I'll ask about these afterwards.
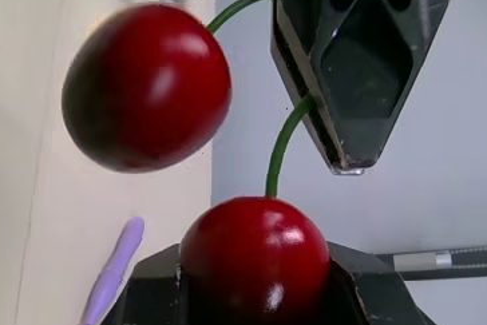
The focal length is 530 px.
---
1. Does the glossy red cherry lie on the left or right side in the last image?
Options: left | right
left
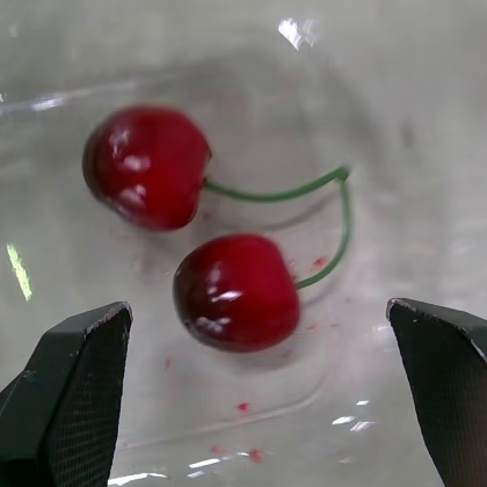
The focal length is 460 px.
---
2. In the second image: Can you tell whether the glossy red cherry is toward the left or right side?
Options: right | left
left
